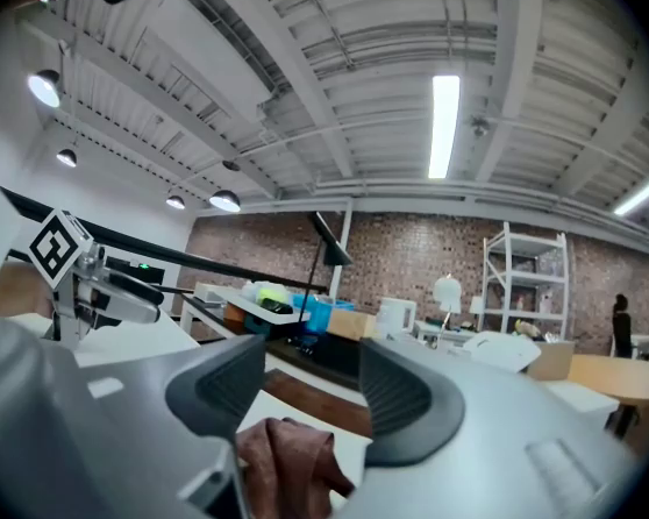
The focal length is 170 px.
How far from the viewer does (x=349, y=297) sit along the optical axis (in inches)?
104.34

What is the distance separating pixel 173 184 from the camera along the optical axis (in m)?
4.137

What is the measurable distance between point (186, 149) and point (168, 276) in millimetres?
4429

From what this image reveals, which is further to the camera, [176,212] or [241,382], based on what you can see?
[176,212]

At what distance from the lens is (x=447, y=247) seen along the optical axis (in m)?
2.256

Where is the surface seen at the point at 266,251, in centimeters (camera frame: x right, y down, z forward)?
(-120.8, -15.8, 355.1)

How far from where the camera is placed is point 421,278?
2.311 m

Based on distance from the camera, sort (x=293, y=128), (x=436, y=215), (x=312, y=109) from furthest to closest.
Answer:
(x=436, y=215)
(x=293, y=128)
(x=312, y=109)

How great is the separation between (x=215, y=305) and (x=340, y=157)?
227.0 centimetres

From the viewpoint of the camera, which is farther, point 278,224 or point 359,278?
point 278,224

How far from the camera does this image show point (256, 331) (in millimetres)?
586

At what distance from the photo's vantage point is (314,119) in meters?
1.621

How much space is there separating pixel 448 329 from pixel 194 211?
7.100 meters

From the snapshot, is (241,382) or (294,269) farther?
(294,269)

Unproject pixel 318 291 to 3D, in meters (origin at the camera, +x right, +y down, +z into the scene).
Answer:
(-0.095, 0.492, 2.668)

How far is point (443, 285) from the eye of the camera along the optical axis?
748 mm

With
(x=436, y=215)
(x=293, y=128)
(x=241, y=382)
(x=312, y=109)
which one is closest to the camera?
(x=241, y=382)

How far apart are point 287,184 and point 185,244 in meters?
4.330

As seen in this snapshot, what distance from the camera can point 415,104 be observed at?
1.400 m

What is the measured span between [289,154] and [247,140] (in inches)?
36.20

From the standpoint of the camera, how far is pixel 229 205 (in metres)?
2.576

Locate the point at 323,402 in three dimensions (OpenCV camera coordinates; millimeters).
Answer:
(16, 1223, 1275)

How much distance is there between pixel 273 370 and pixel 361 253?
2023 millimetres
